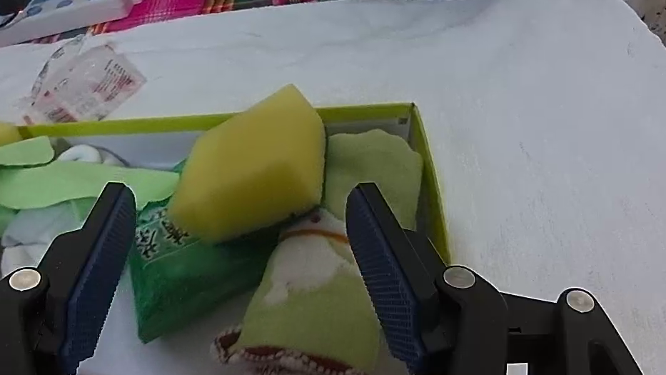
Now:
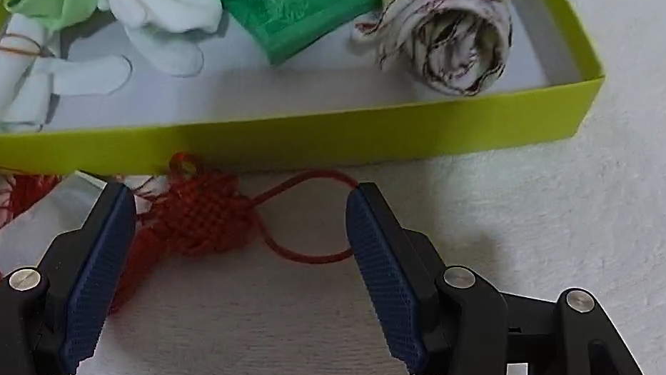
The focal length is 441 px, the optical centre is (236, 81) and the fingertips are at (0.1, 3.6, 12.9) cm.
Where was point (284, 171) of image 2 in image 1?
out of view
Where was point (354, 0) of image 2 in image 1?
[236, 282]
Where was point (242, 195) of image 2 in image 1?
out of view
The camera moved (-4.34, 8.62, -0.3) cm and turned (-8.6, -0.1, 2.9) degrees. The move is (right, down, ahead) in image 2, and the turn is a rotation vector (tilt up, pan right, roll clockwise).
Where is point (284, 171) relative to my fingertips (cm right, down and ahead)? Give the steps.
In image 1: out of view, so can't triangulate
Depth by eye: about 14.4 cm
Right of the camera = (x - centre x) * depth / focal length = (284 - 236) * 14.4 / 441 = 1.6 cm
Down from the camera = (y - centre y) * depth / focal length = (171 - 81) * 14.4 / 441 = 2.9 cm
Offset = (right, down, depth) - fingertips = (1.6, 2.9, 14.4) - (0.1, 3.6, 12.9) = (1.5, -0.7, 1.5) cm
Between the fingers? no
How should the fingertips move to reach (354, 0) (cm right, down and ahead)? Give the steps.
In image 1: (236, 282)
Lens distortion: too large to triangulate
Depth by eye: about 17.1 cm
Right of the camera: about 4.7 cm
Down from the camera: about -3.3 cm
Offset = (right, down, depth) - fingertips = (4.7, -3.3, 17.1) - (0.1, 3.6, 12.9) = (4.6, -6.9, 4.2) cm
Between the fingers? no
